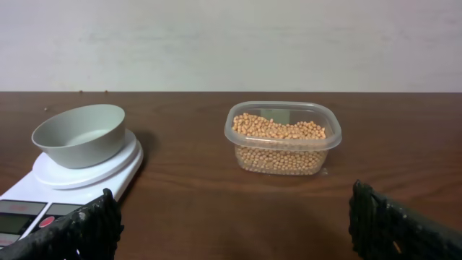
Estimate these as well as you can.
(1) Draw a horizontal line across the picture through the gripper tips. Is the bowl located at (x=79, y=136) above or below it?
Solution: The bowl located at (x=79, y=136) appears above the gripper tips in the picture.
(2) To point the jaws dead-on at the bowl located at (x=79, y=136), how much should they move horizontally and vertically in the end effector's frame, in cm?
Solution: The alignment correction needed for the bowl located at (x=79, y=136) in the gripper's own frame is 24.3 cm to the left and 9.7 cm down.
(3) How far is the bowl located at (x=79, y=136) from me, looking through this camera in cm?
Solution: That's 37.6 cm.
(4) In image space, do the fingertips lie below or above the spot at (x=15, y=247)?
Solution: The fingertips appear above the spot at (x=15, y=247) in the image.
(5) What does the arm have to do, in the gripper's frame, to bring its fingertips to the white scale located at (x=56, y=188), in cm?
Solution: The gripper should go 22.7 cm to the left, 12.6 cm down and 17.0 cm forward.
